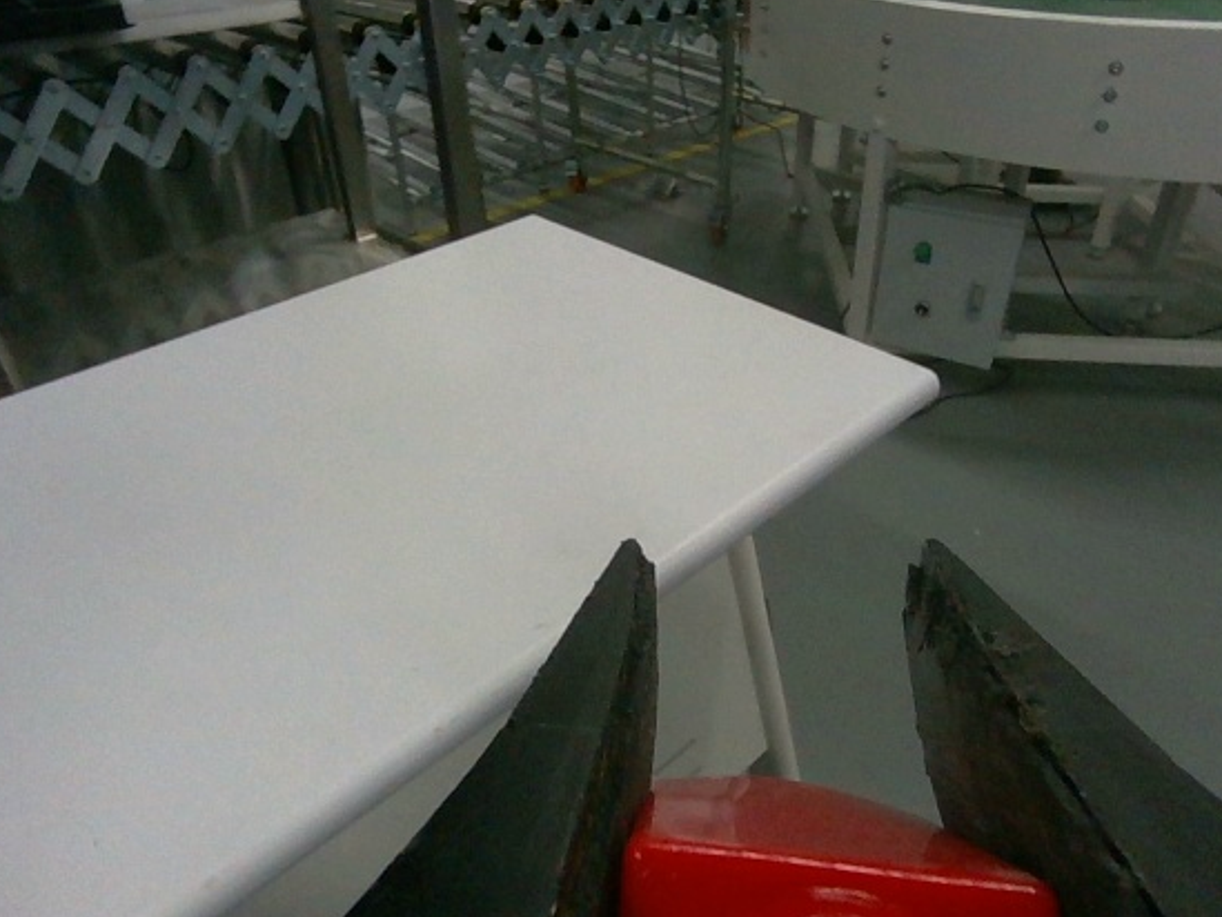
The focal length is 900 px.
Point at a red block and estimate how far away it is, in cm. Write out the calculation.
Location: (726, 849)
Edges: (628, 851), (980, 851)
Apparent size = 980 - 628 = 352 px
Real size: about 2.9 cm
Depth = focal length * real size / apparent size = 900 * 2.9 / 352 = 7.4 cm
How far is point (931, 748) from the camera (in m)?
0.091
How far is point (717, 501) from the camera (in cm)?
54.1
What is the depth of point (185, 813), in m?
0.377
